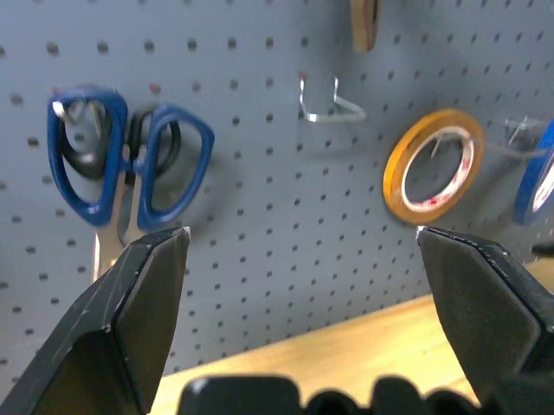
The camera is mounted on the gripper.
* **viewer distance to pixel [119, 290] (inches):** 2.7
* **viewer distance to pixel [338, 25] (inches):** 8.6
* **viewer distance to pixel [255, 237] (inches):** 11.4
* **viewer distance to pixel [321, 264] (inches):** 13.2
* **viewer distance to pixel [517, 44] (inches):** 11.0
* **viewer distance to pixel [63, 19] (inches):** 6.8
